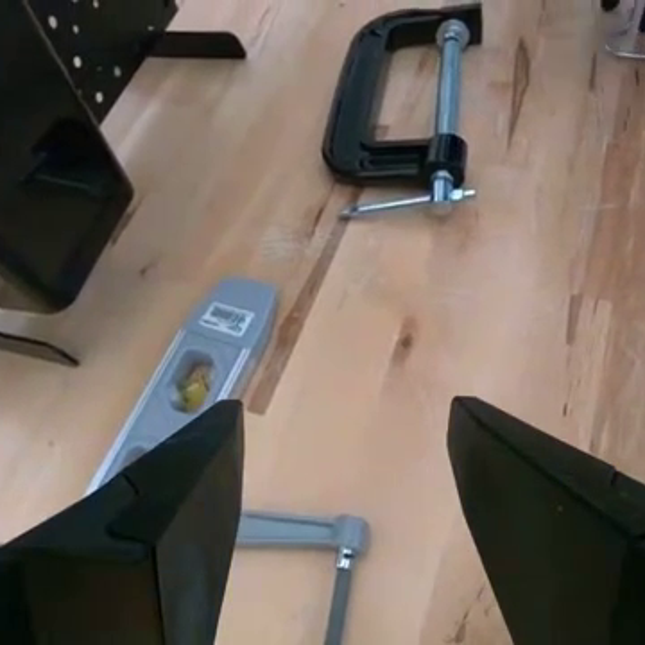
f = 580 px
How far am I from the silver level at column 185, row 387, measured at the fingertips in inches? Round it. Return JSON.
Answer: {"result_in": 7}
